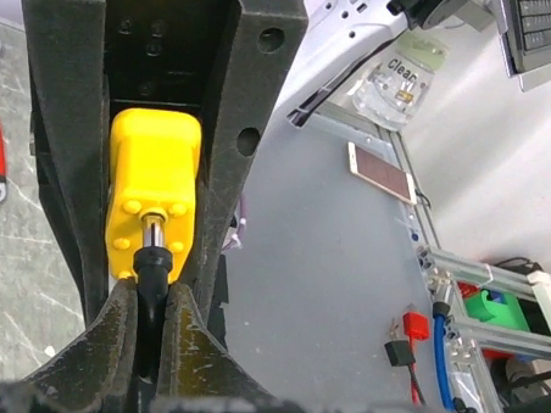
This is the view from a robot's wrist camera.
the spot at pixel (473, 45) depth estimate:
125.1cm
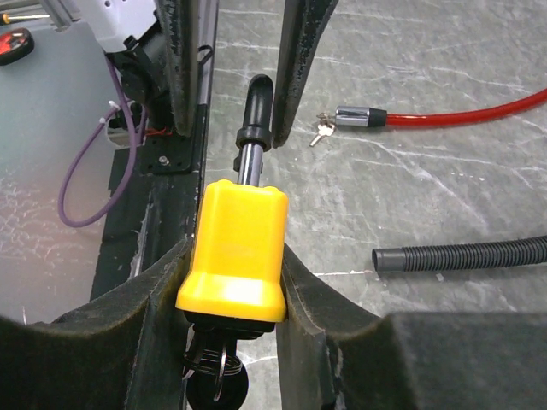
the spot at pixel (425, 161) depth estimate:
44.7cm
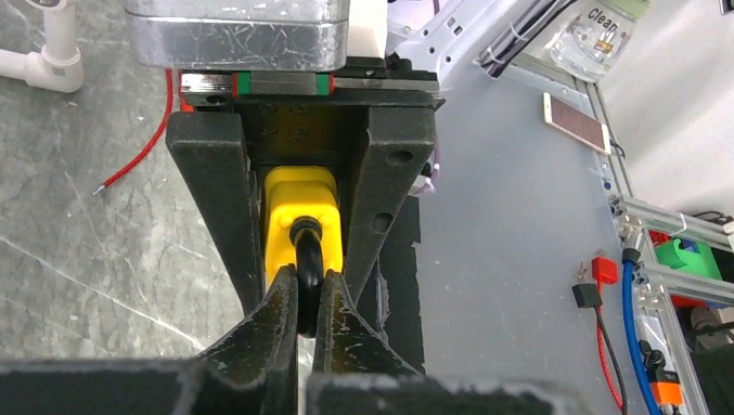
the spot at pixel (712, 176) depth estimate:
163.4cm
